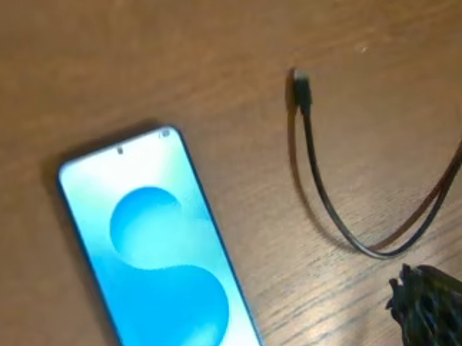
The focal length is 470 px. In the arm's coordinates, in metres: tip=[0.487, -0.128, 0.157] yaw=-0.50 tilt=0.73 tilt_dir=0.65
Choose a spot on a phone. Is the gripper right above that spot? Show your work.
Phone: pixel (149, 233)
Going straight down, the gripper lands at: (85, 241)
Gap right in the picture: about 0.035 m
Gap up in the picture: about 0.003 m
Picture right, in the arm's axes = (cos(yaw), sin(yaw)) = (cos(-0.50), sin(-0.50)) = (0.878, -0.479)
Picture up, in the arm's axes = (-sin(yaw), cos(yaw)) = (0.479, 0.878)
Move = gap right * picture right + gap up * picture up = 0.035 * (0.878, -0.479) + 0.003 * (0.479, 0.878) = (0.032, -0.014) m
Target = tip + move = (0.487, -0.128) + (0.032, -0.014) = (0.519, -0.142) m
Distance to move = sqrt(0.032^2 + (-0.014)^2) = 0.035 m
Lined up (within 0.02 m)? 0.035 >= 0.02, so no
